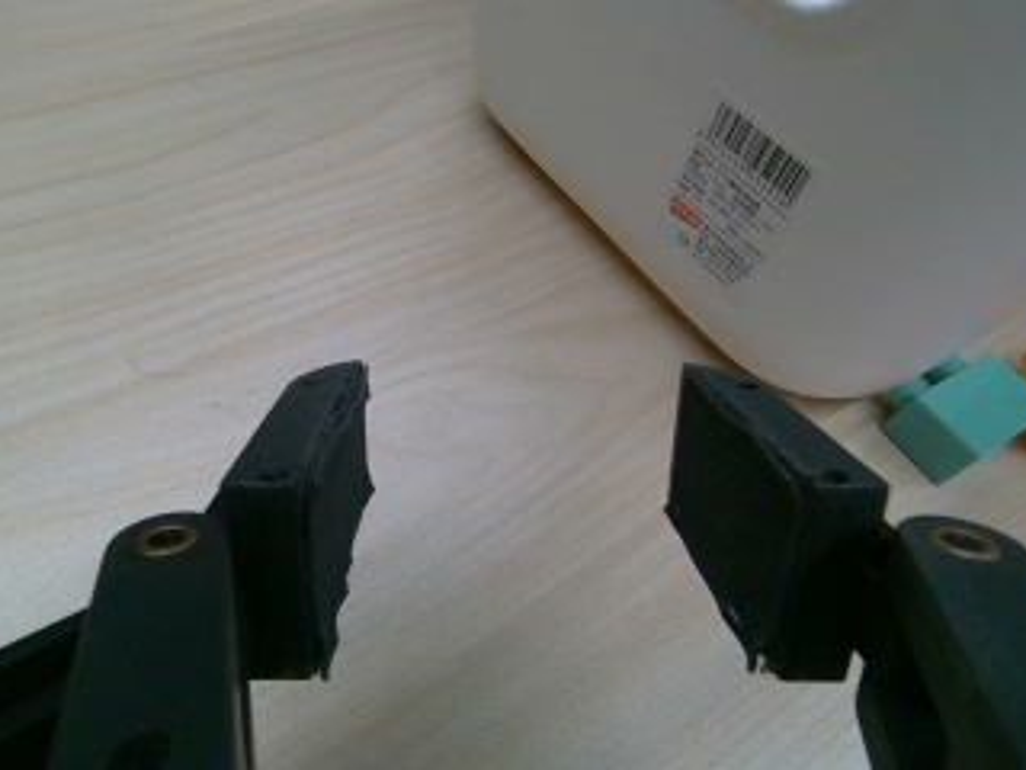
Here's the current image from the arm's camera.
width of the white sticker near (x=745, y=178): 0.025m
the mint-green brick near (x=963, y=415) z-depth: 0.165m
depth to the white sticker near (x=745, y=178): 0.144m
